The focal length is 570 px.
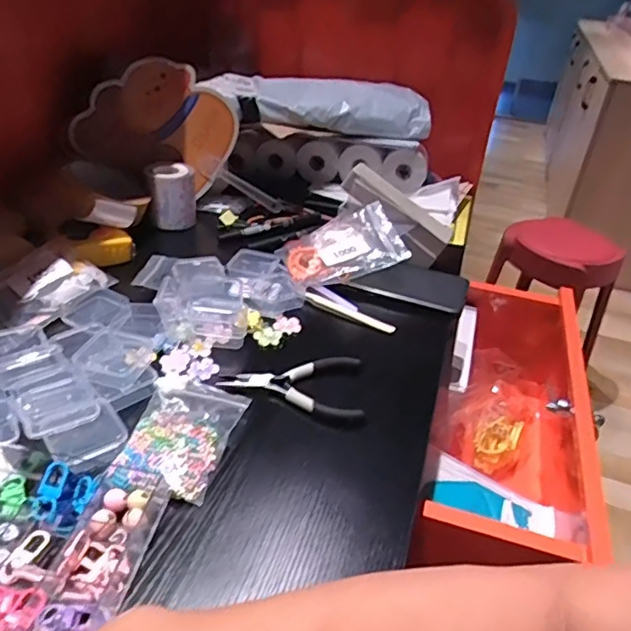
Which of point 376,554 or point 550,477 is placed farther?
point 550,477

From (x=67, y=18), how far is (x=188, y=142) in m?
0.235

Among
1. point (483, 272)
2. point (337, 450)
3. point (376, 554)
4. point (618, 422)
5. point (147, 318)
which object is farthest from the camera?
point (483, 272)

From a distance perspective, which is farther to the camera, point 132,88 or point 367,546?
point 132,88

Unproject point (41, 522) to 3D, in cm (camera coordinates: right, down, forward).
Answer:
(-15.6, 11.8, 32.3)

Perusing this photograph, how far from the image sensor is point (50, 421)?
0.371m

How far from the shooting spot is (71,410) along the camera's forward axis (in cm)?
38.2

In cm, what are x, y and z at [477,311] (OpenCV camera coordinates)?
(20.0, -0.5, 69.9)

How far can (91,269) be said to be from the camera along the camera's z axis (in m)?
0.519

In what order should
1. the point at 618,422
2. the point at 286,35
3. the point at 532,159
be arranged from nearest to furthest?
the point at 286,35 < the point at 618,422 < the point at 532,159

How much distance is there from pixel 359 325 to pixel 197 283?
0.152 m

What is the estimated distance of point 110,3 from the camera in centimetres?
70.5

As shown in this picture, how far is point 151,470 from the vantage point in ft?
1.156

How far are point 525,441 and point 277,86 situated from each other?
0.518m

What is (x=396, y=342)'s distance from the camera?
503 millimetres

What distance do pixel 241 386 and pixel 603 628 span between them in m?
0.275

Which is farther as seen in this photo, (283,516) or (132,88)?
(132,88)

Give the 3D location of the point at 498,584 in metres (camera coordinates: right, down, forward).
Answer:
(0.091, 0.134, 0.281)

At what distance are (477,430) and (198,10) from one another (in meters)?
0.640

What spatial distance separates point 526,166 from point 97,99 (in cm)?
239.0

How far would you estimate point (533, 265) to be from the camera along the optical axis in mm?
1355

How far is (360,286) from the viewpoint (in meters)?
0.561

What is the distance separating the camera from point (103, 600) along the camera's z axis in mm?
289
